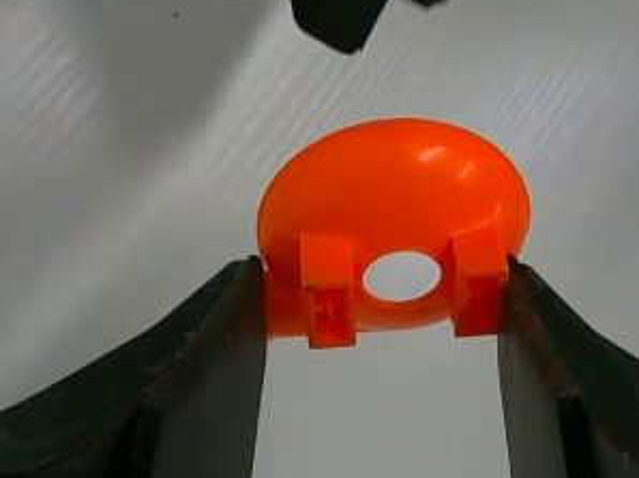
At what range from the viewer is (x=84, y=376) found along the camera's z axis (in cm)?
9.8

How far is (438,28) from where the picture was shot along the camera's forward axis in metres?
0.297

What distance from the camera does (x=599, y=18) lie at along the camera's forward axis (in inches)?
12.49

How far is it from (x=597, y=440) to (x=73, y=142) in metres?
0.221

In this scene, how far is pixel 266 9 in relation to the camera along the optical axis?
0.278 meters

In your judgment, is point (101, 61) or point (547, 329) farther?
point (101, 61)

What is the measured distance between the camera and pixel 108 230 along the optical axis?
0.883ft

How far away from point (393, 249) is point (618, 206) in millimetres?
223

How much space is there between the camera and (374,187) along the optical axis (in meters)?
0.130

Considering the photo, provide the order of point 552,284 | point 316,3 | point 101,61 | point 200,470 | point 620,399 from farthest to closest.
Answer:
1. point 552,284
2. point 101,61
3. point 316,3
4. point 200,470
5. point 620,399

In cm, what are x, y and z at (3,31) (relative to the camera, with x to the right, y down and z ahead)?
(-9.3, -6.2, 25.6)

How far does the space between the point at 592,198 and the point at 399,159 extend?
0.711ft

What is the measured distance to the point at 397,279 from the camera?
0.138m

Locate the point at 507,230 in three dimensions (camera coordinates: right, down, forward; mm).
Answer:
(30, -1, 134)

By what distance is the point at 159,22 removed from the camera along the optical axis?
10.57 inches

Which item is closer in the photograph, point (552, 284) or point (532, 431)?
point (532, 431)

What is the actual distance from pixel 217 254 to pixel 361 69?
8.0 cm

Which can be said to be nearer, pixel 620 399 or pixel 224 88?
pixel 620 399

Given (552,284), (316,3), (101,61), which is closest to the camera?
(316,3)

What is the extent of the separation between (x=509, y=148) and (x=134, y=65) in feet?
0.449

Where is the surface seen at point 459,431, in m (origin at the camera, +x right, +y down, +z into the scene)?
(0.052, 0.071, 0.312)

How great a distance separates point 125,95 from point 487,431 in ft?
0.580

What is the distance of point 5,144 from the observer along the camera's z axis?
0.258m
